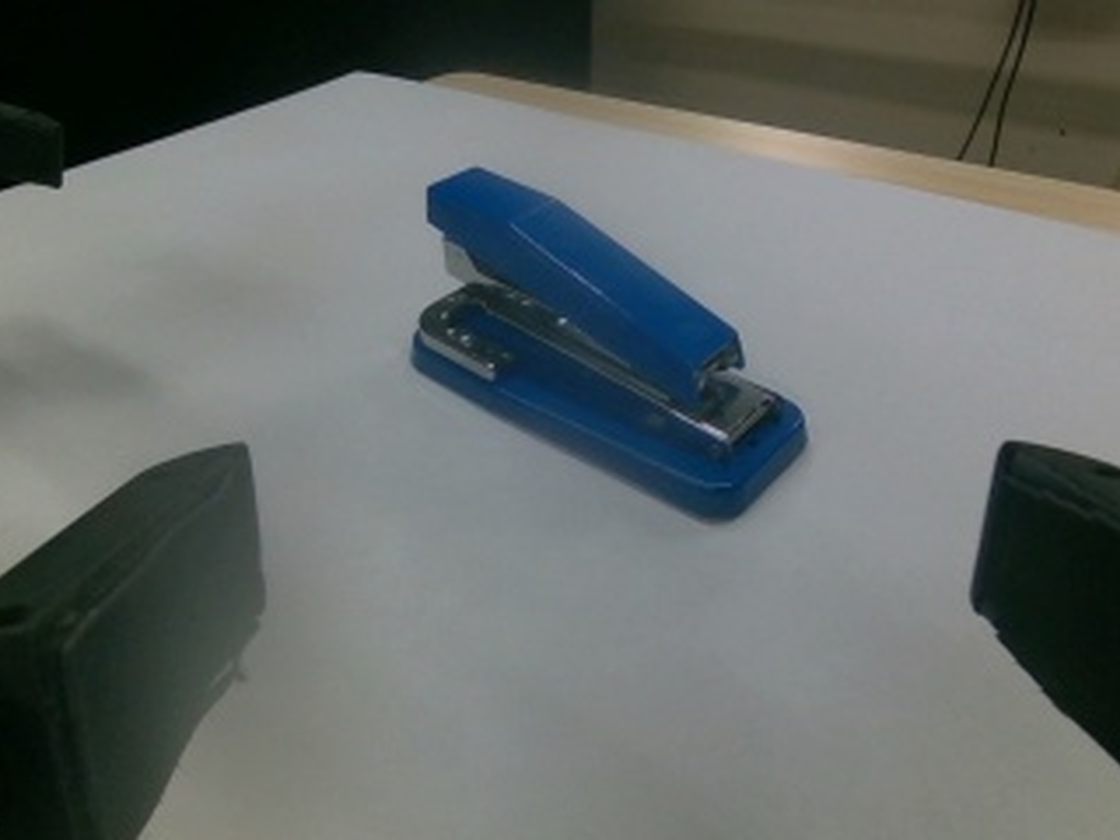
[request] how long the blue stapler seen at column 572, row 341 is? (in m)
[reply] Approximately 0.130 metres.
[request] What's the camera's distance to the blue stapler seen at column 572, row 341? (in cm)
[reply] Approximately 23.4 centimetres.
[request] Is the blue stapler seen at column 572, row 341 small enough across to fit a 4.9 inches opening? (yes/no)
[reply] Yes.
